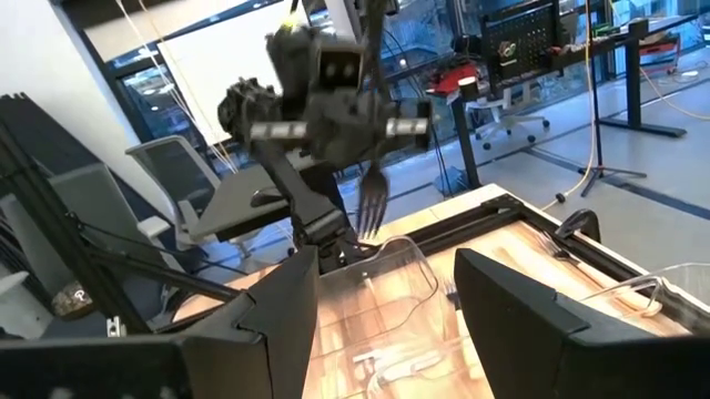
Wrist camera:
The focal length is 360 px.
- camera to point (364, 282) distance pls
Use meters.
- About 0.627 m
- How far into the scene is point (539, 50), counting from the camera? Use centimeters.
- About 209.6 cm
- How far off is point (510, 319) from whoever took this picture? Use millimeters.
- About 75 mm
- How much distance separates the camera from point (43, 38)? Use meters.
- About 2.770 m
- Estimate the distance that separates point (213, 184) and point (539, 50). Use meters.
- About 2.053 m
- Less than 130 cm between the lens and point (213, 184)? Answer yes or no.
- No
